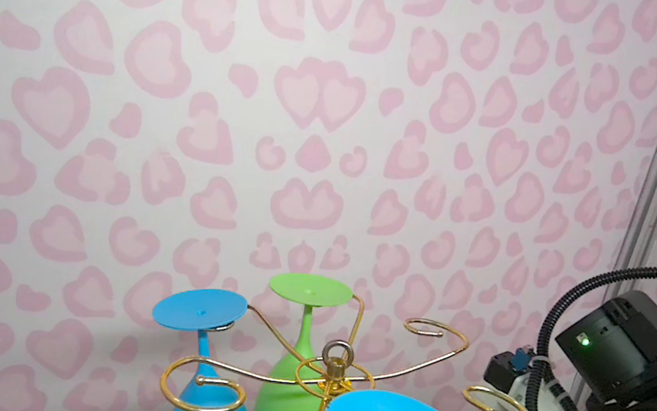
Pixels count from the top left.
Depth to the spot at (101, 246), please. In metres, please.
0.563 metres.
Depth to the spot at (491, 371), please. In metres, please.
0.466 metres.
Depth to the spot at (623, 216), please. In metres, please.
0.873 metres.
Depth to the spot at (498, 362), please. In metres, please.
0.461 metres.
